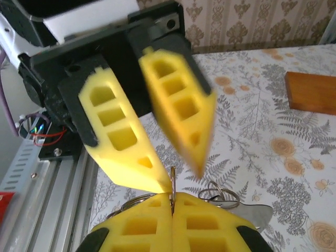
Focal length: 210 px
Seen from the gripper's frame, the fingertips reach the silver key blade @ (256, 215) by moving twelve centimetres right, fifteen centimetres down and thirteen centimetres forward.
